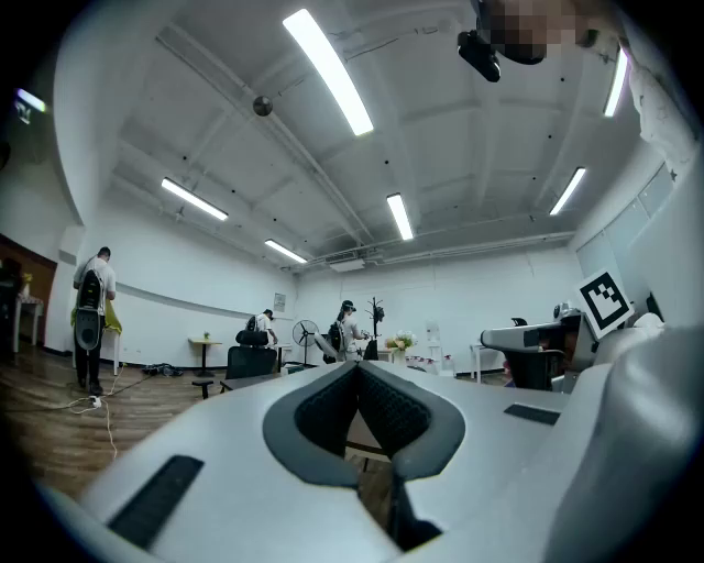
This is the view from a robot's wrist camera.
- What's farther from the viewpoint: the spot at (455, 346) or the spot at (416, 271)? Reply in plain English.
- I think the spot at (416, 271).
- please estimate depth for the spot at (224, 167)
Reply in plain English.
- The spot at (224, 167) sits about 1.97 m away.
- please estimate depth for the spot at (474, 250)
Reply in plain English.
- The spot at (474, 250) sits about 3.16 m away.
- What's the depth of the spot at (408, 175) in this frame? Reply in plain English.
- Depth: 2.53 m.
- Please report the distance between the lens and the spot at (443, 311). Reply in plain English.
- Estimated at 3.36 m.
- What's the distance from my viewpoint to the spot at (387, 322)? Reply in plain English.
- Estimated at 3.86 m.
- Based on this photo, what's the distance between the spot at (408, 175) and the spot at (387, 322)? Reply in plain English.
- It's about 3.14 m.
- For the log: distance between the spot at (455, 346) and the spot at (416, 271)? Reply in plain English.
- Estimated: 1.96 m.
